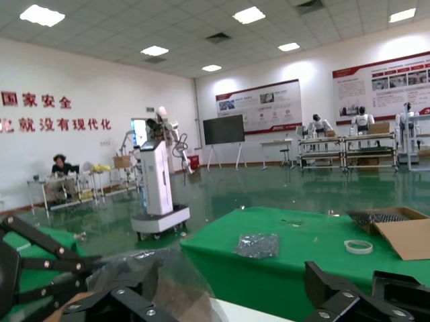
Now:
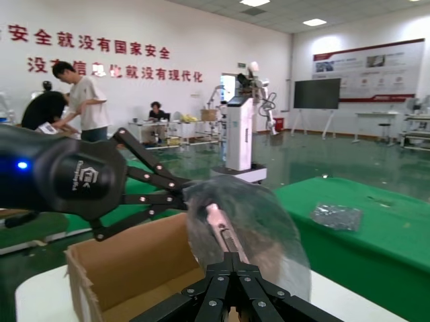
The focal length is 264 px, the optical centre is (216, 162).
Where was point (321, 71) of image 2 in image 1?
[224, 109]
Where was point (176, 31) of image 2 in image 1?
[76, 80]
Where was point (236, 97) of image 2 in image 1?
[148, 142]
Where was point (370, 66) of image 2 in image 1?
[264, 102]
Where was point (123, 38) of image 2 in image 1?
[13, 89]
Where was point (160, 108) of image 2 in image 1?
[66, 161]
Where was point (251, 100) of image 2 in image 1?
[164, 143]
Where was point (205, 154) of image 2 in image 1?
[124, 203]
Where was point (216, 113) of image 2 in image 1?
[130, 159]
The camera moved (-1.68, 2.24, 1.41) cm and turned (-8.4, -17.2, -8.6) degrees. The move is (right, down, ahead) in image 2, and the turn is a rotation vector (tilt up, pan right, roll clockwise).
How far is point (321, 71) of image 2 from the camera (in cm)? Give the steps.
Same point in image 1: (224, 109)
Lens distortion: small
With the camera's turn undone = (224, 109) rotated by (8.4, 17.2, 8.6) degrees = (321, 71)
Parallax in x = 321 - 321 = 0 px, too small to triangulate
Estimated depth ≈ 752.3 cm
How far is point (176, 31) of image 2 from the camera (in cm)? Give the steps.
Same point in image 1: (76, 80)
Lens distortion: small
With the camera's turn undone = (76, 80) rotated by (8.4, 17.2, 8.6) degrees = (176, 32)
Parallax in y = 32 - 31 = 1 px, too small to triangulate
Estimated depth ≈ 619.8 cm
